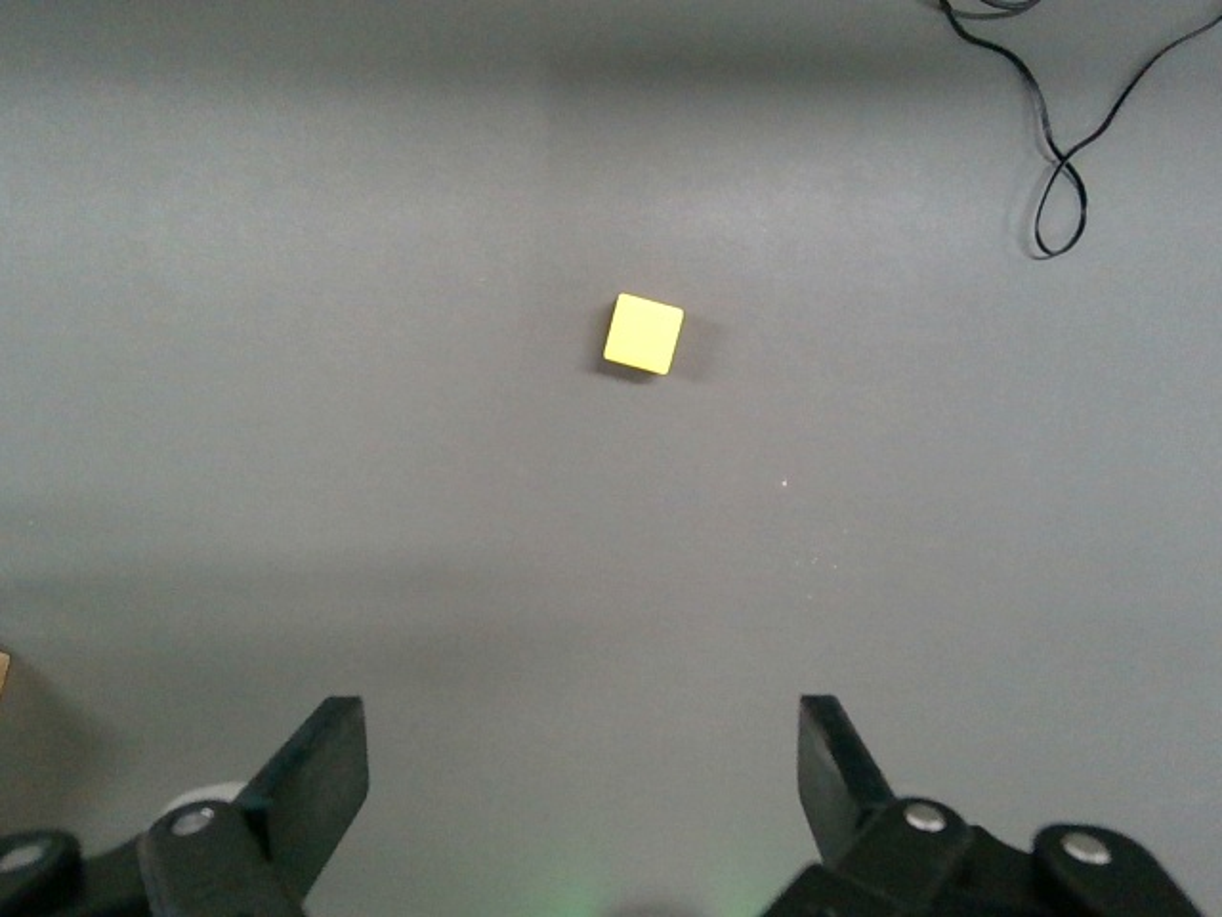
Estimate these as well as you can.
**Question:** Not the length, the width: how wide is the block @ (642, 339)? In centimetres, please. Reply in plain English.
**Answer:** The block @ (642, 339) has a width of 5.0 centimetres.

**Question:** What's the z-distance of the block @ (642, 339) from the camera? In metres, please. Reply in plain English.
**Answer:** The z-distance from the camera to the block @ (642, 339) is 0.553 metres.

